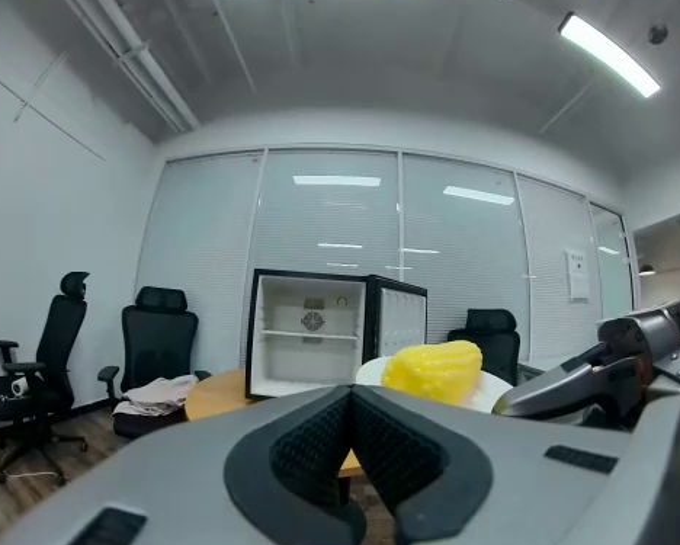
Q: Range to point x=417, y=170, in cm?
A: 157.4cm
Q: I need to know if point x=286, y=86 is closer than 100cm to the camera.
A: nope
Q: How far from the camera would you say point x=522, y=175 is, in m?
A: 1.556m
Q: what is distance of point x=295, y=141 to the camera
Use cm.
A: 167.2cm
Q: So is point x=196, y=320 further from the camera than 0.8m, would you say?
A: yep
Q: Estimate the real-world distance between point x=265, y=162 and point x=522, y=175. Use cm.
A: 226.7cm
